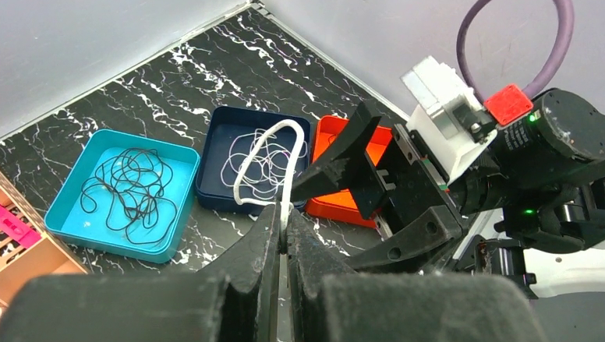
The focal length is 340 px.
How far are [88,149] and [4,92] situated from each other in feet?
0.595

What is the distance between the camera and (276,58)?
779 mm

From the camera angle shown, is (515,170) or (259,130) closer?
(515,170)

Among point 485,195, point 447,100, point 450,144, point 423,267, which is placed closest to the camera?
point 447,100

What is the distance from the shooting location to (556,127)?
225mm

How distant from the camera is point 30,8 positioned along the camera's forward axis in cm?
49.8

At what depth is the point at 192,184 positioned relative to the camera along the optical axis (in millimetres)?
539

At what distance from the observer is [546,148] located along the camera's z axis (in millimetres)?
231

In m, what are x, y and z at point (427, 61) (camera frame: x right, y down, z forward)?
(0.079, -0.070, 0.216)

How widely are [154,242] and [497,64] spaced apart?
657mm

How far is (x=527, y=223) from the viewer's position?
292 millimetres

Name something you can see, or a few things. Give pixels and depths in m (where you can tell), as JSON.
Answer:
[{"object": "teal tray", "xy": [183, 205], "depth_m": 0.516}, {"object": "navy tray", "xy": [224, 139], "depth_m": 0.644}, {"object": "thicker white cable", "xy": [297, 146]}, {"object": "red tray", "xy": [336, 206], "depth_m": 0.563}]

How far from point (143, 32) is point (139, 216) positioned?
39.7 cm

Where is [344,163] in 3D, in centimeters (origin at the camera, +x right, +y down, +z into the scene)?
(3.7, -0.6, 29.6)

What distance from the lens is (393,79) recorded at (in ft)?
2.516

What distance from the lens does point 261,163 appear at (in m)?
0.629

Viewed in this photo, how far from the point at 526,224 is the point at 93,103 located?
0.712m

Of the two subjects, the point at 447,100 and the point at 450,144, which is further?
the point at 450,144
